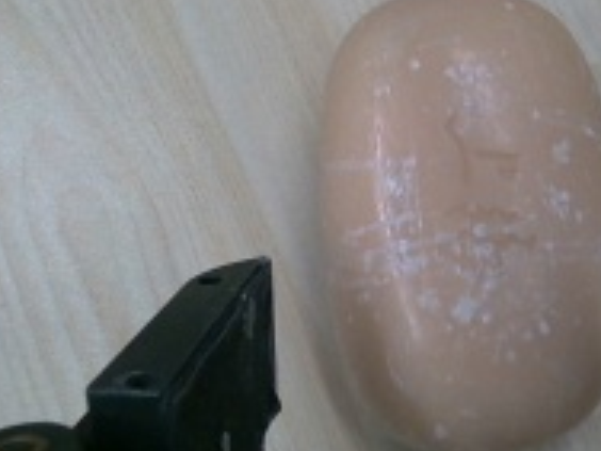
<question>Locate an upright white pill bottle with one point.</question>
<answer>I can't spot any upright white pill bottle.</answer>
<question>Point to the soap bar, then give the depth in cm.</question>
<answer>474,212, 12.1 cm</answer>
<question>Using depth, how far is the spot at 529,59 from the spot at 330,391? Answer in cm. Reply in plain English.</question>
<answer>Around 7.7 cm.</answer>
